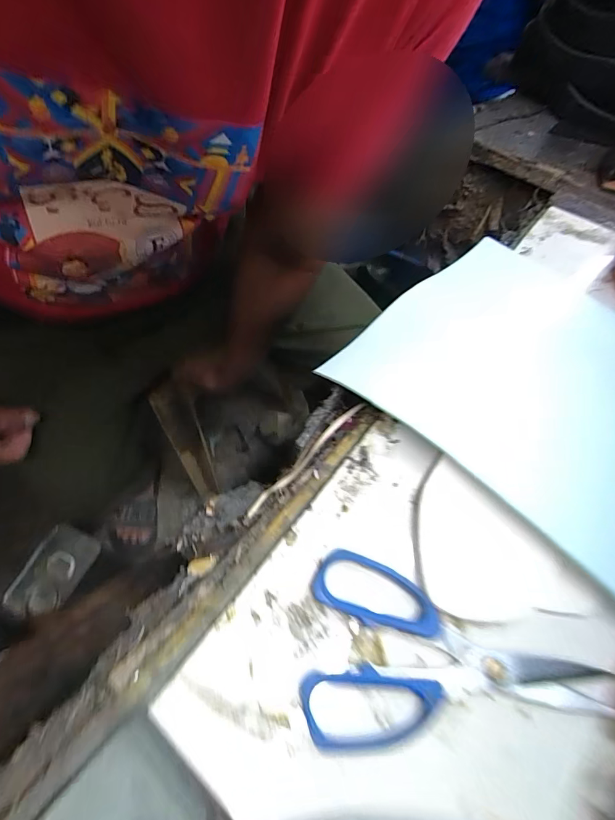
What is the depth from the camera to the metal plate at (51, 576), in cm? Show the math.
Opposite edges: (81, 531), (20, 615)
Real size parallel to the image plane ≈ 18.8 cm
Size in the image = sqrt((81 - 20)^2 + (615 - 531)^2) = 104 px
Focal length ≈ 400 px
Distance from the camera = focal length * real size / size in the image = 400 * 18.8 / 104 = 72.3 cm
